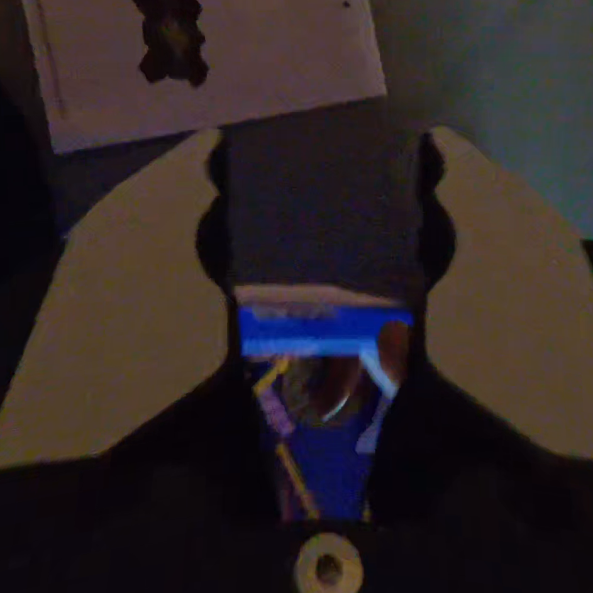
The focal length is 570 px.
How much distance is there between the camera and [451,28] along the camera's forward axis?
1.005ft

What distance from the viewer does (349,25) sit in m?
0.294

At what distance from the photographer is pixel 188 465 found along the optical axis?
0.074m

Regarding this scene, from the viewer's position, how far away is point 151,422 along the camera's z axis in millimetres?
70

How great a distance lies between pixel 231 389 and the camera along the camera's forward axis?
0.074 meters
